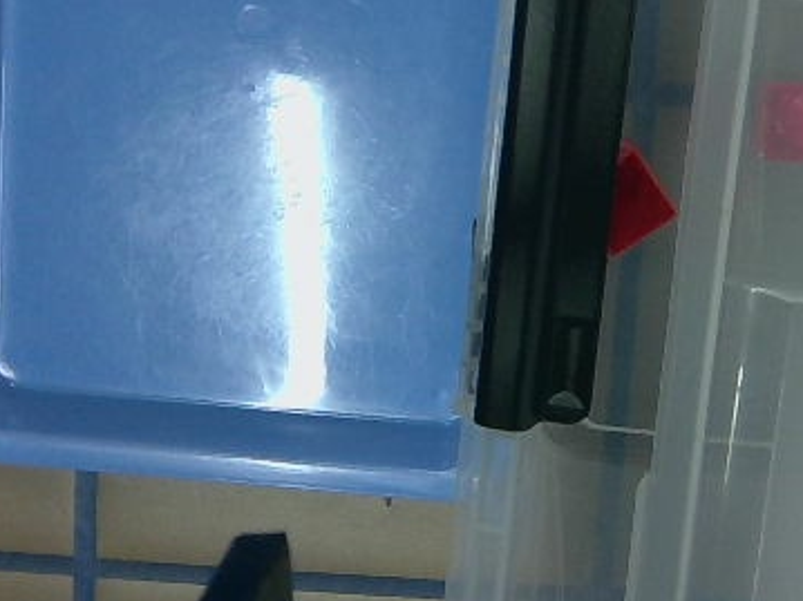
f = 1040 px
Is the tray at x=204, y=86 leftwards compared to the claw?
yep
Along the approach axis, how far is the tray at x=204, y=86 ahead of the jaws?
The tray at x=204, y=86 lies ahead of the gripper tips, along the gripper axis, by 11.6 in.
